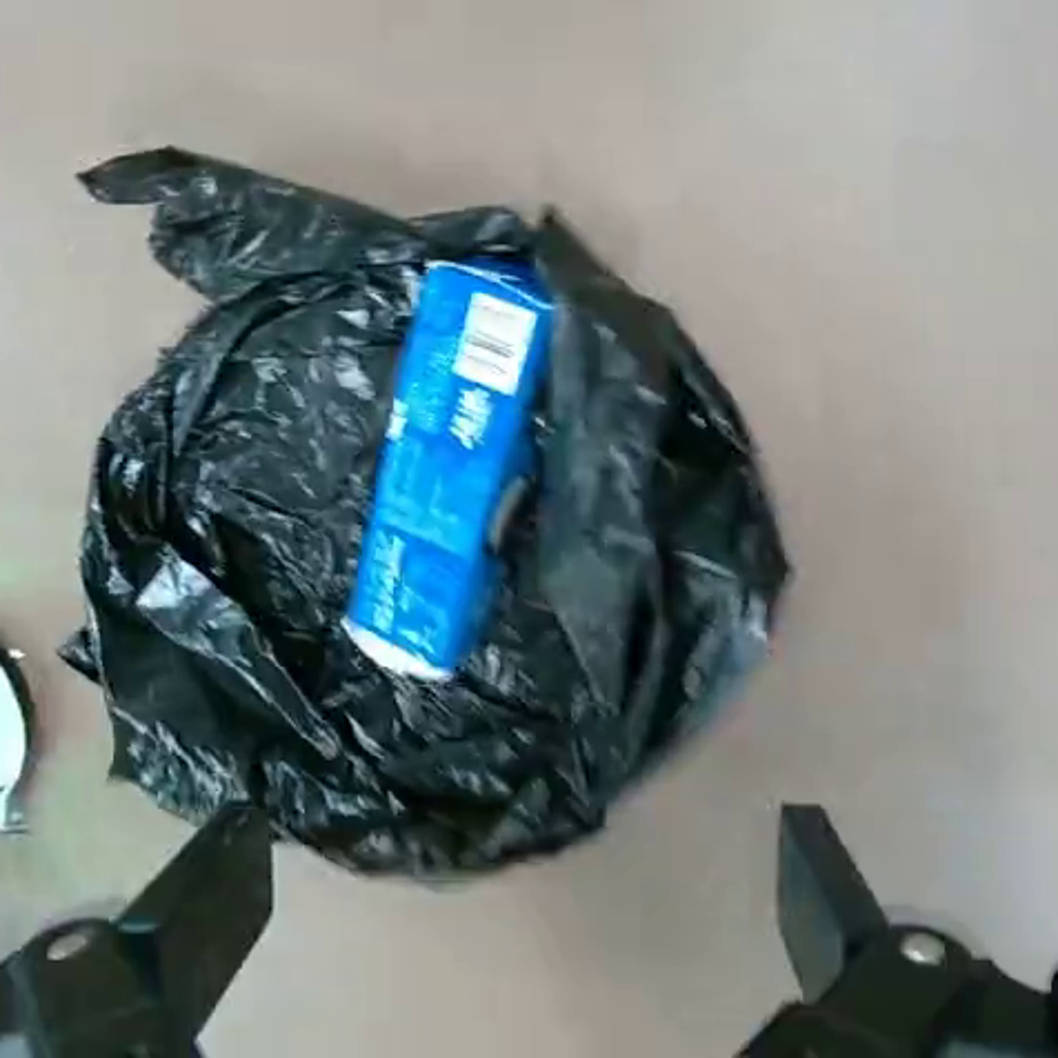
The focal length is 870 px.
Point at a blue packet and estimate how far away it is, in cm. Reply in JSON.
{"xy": [454, 458], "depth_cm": 36.4}
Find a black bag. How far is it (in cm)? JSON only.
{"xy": [232, 474], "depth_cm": 46.4}
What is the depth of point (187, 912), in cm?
11.0
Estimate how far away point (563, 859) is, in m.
0.47
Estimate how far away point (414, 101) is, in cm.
39.4
